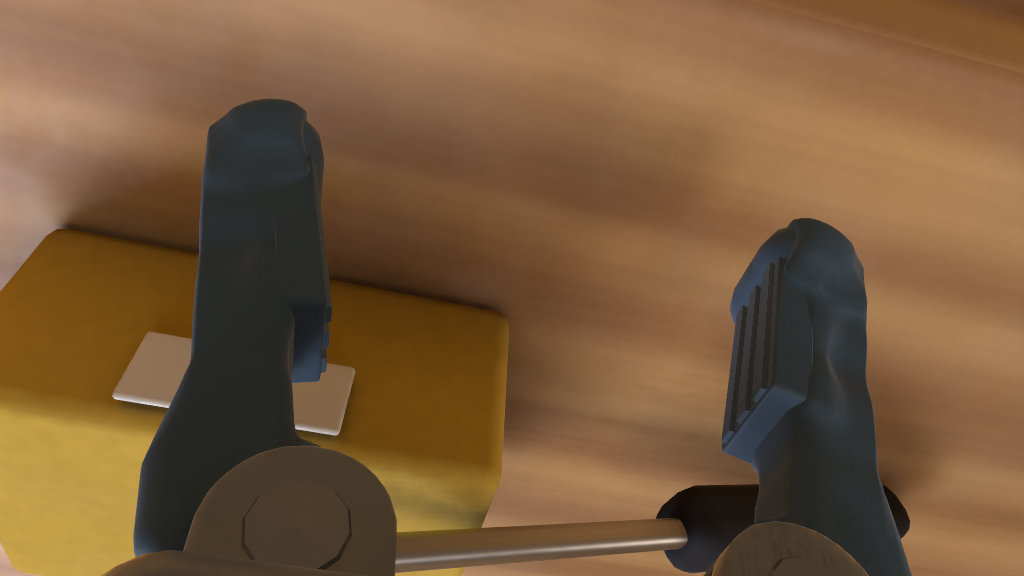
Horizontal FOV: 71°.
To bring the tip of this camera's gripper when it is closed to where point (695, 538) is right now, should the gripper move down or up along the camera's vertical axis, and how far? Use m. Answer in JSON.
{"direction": "down", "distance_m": 0.084}

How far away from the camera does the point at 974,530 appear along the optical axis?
11.35 inches

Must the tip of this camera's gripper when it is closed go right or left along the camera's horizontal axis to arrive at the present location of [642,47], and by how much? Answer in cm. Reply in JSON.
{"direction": "right", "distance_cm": 2.3}

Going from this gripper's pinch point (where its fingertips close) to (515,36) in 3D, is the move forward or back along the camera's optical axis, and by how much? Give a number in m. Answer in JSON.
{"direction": "forward", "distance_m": 0.035}

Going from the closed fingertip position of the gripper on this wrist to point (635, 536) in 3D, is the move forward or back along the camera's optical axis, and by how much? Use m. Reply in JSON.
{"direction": "forward", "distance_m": 0.074}

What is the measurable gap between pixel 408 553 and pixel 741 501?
10.8cm

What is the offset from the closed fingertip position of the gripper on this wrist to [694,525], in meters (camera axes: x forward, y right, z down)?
(0.083, 0.047, 0.081)

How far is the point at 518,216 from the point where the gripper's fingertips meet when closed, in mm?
68

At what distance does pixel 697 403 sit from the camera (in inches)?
9.45

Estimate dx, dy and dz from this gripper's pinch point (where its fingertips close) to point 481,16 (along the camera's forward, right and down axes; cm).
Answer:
(3.2, -1.2, -4.6)

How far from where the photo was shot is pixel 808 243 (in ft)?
0.37

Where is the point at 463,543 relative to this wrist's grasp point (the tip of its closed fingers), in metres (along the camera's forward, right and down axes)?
(0.046, -0.017, 0.073)

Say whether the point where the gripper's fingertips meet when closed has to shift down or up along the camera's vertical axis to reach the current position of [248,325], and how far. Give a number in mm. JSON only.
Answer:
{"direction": "down", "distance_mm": 17}

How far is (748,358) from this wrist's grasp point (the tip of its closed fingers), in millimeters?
41

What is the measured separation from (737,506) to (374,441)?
0.368 feet

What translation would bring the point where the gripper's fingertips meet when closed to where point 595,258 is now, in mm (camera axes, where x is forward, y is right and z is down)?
(77, 18, 5)

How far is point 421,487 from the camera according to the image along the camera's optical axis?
171 millimetres

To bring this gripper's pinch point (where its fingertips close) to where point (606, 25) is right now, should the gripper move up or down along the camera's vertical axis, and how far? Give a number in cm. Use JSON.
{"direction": "up", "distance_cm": 4.4}

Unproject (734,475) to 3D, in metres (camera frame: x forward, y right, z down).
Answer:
(0.268, 0.083, 0.070)

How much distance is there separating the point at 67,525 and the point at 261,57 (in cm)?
13.3
